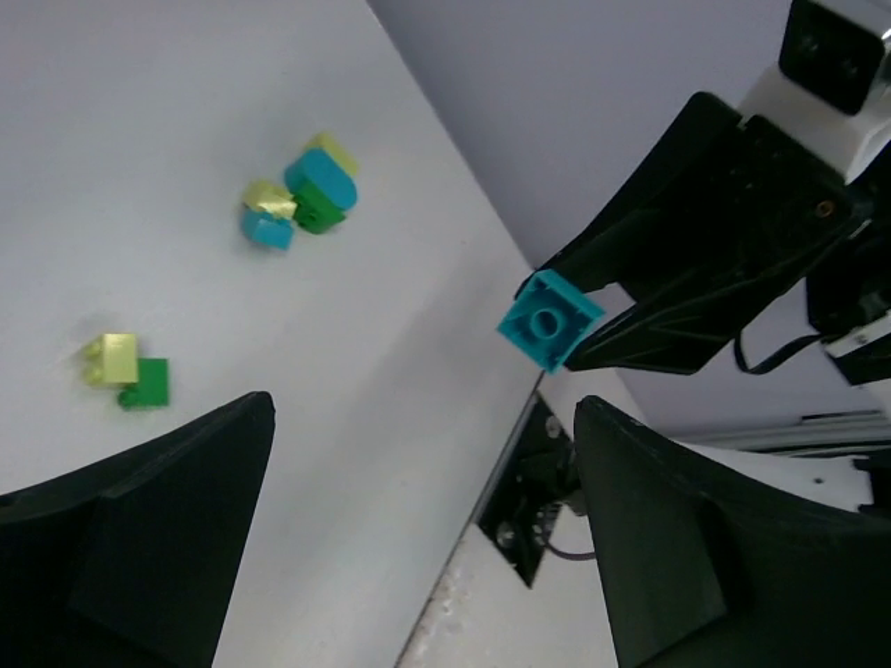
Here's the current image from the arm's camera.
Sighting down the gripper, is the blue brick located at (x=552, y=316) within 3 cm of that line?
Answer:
No
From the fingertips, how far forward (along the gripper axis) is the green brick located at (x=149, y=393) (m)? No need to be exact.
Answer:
0.11 m forward.
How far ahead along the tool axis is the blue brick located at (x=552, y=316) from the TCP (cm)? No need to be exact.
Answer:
Approx. 7 cm.
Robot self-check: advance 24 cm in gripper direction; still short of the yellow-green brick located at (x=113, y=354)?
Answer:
No
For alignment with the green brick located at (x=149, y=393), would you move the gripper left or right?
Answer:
I'm going with left.
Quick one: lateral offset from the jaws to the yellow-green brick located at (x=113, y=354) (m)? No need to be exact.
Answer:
Something like 0.20 m left.
